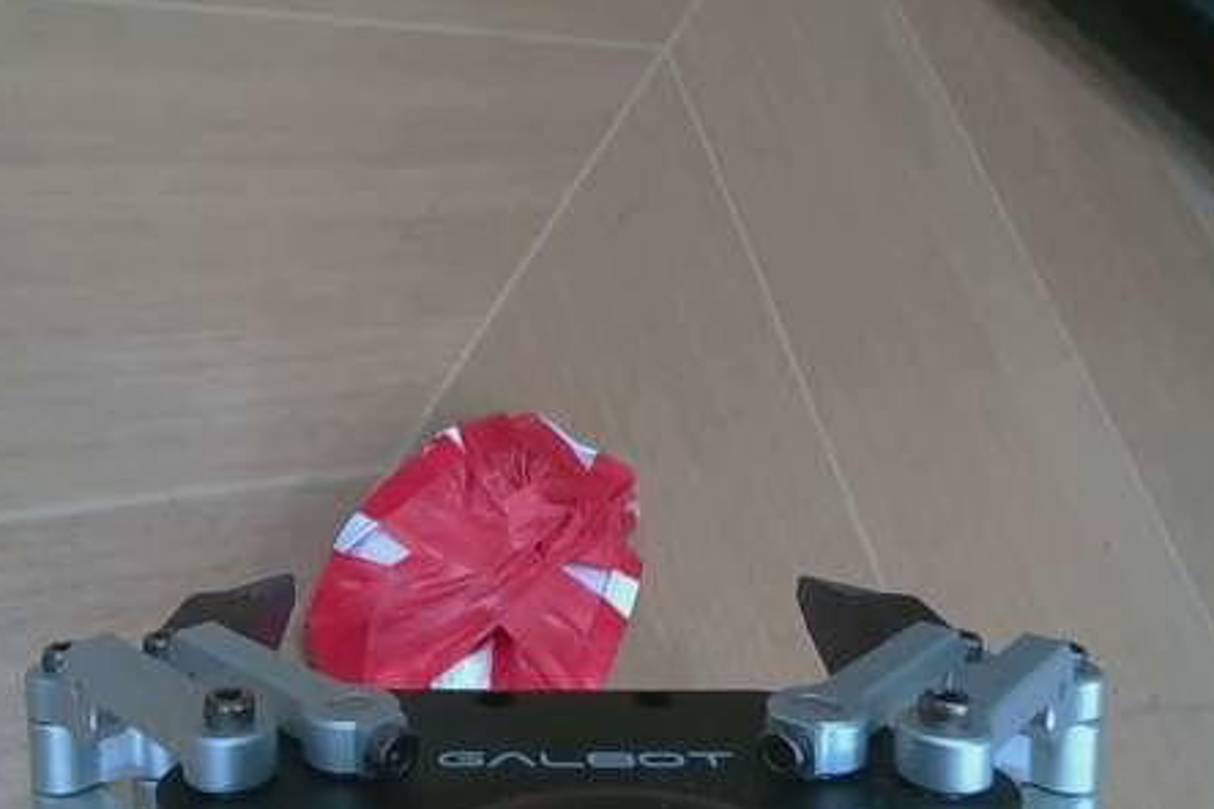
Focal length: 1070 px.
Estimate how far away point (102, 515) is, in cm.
23.4
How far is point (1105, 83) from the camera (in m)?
0.514
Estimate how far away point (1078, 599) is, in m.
0.351
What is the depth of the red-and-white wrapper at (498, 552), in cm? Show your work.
Real size: about 6.7 cm
Endpoints: (329, 552), (638, 552)
Apparent size = 638 - 329 = 309 px
Distance from the camera = focal length * real size / apparent size = 1070 * 6.7 / 309 = 23.2 cm
